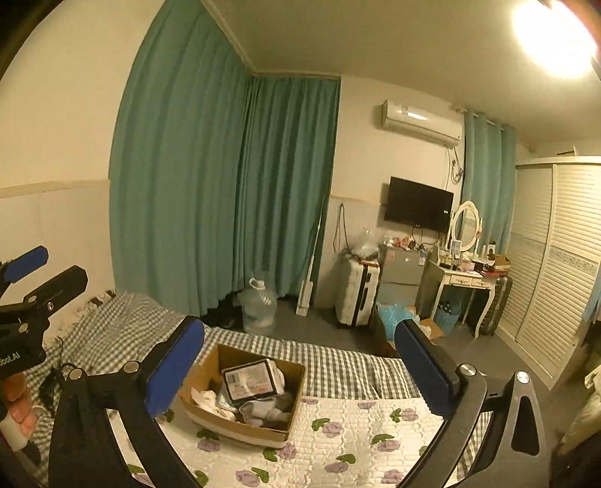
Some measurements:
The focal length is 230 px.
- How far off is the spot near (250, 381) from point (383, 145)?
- about 2.25 m
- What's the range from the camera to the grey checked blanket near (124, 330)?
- about 0.52 m
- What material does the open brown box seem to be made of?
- Cardboard
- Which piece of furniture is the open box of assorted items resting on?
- Bed
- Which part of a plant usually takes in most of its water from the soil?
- The roots
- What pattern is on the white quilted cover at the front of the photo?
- It has a pattern of purple flowers with green leaves.
